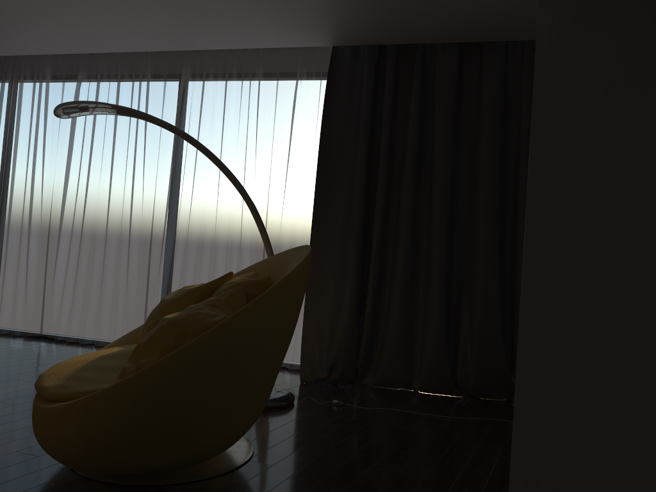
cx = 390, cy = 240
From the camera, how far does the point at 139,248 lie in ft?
16.6

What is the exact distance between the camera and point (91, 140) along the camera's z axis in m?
5.15

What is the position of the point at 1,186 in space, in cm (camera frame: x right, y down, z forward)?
(-375, -52, 545)

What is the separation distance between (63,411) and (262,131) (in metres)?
3.26

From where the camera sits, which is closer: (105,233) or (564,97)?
(564,97)

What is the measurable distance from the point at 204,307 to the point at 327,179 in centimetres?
216

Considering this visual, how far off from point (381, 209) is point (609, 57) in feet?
11.4

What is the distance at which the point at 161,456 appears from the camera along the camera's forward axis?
2.03 metres

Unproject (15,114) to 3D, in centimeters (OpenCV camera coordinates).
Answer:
(-362, -122, 545)

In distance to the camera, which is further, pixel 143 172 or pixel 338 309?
pixel 143 172

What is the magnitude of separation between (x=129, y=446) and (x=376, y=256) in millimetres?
2404

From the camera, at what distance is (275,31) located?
12.9 ft

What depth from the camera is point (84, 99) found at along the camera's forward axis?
207 inches

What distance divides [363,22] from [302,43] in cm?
65

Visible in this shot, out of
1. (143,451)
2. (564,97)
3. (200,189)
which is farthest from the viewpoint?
(200,189)

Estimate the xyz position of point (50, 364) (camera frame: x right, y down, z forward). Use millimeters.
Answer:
(-2555, 931, 4237)

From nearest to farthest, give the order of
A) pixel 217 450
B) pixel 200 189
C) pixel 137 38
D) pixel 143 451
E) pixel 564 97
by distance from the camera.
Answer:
pixel 564 97
pixel 143 451
pixel 217 450
pixel 137 38
pixel 200 189

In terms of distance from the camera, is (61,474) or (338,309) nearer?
(61,474)

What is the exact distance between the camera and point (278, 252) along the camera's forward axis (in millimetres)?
4655

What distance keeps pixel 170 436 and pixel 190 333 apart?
363 mm

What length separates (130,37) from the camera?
426 centimetres

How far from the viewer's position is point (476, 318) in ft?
13.0

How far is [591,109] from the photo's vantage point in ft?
2.18
